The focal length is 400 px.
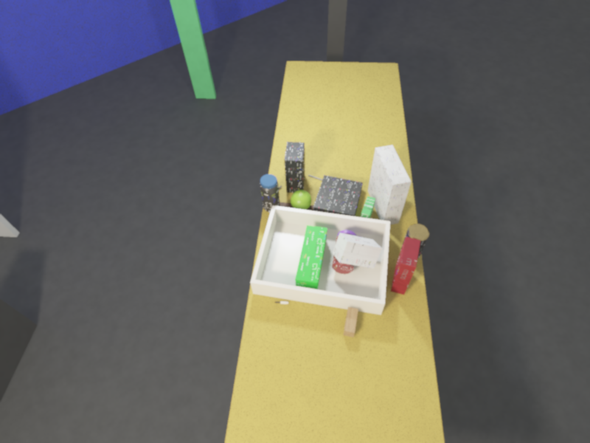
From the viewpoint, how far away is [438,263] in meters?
2.147

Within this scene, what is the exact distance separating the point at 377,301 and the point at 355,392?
254 millimetres

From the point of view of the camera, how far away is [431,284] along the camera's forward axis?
2076mm

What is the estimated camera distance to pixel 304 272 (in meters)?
1.219

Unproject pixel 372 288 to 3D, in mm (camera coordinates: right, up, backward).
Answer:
(245, -211, -1261)

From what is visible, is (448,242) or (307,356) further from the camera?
(448,242)

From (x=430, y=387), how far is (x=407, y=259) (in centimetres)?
34.8

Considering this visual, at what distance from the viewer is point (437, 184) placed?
2.482 meters

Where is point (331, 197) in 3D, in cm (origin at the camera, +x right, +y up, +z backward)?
(13.1, 8.6, -143.8)

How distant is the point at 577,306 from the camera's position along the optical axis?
78.02 inches

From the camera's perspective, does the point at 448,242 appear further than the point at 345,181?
Yes

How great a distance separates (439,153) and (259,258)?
183.6 cm

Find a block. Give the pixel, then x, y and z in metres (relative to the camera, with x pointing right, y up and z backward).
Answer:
(350,322), at (0.162, -0.293, -1.163)

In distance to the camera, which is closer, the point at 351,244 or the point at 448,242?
the point at 351,244

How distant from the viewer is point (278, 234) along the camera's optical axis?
1394mm

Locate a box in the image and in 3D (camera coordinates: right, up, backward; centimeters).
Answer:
(356, 250), at (18.8, -8.9, -122.3)

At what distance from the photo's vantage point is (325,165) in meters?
1.590

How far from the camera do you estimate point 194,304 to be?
204.7 cm

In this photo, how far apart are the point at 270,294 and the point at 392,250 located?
1.434ft
